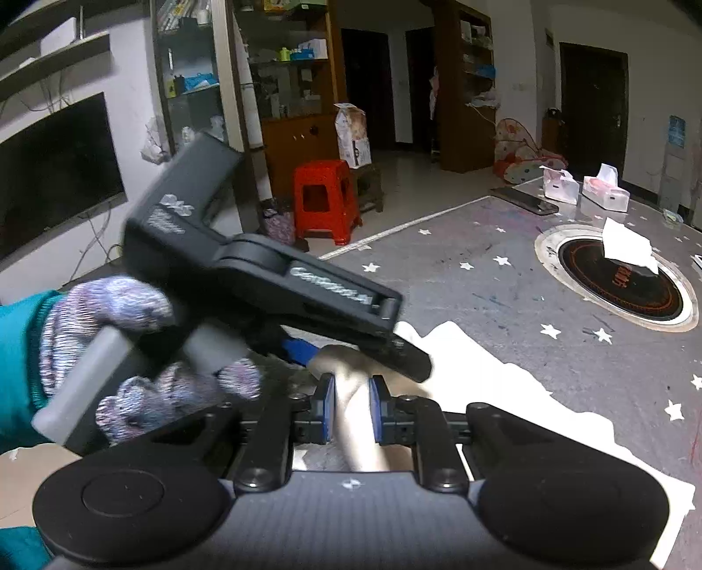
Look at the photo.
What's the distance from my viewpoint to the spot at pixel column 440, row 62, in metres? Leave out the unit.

2.938

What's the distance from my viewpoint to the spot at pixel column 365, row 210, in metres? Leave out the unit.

2.525

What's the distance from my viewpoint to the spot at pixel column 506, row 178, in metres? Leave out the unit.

2.997

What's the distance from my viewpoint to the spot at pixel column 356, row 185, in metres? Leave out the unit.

2.204

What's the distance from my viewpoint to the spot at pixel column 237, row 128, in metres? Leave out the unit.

1.422

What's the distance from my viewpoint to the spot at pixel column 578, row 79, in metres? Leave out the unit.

2.854

